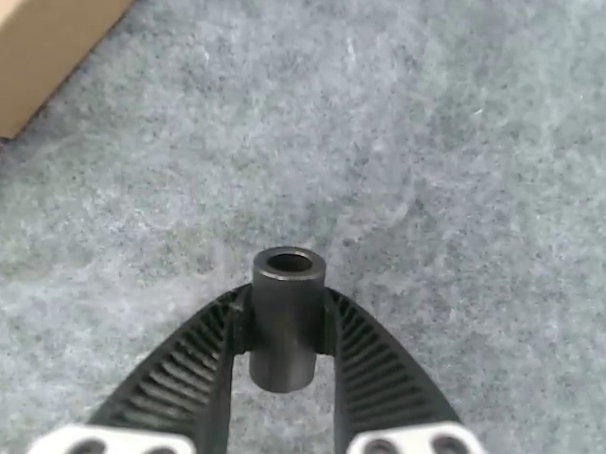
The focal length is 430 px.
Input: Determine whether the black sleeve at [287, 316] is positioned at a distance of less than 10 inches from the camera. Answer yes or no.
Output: Yes
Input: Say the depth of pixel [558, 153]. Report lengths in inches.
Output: About 5.9 inches
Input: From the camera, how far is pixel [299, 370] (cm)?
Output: About 11.9 centimetres
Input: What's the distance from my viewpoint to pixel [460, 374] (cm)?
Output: About 15.0 centimetres
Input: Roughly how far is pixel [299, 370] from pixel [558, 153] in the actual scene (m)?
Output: About 0.116 metres
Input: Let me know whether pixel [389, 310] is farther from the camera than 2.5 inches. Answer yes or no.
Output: Yes
